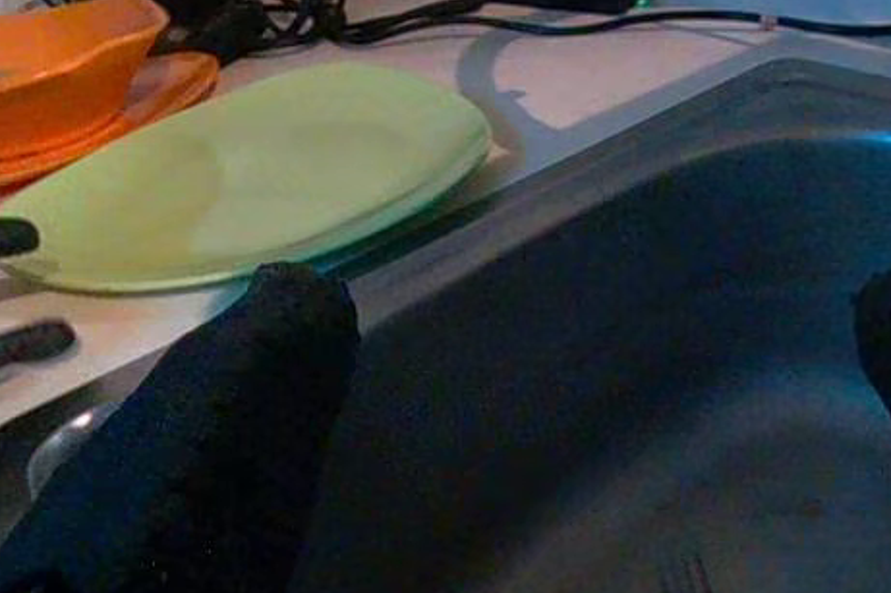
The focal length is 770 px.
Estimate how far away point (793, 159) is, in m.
0.382
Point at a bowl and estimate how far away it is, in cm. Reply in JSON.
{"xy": [29, 82], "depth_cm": 41.0}
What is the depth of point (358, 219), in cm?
33.8
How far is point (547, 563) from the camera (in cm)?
37.4
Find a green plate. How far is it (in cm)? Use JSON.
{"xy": [310, 159], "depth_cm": 41.6}
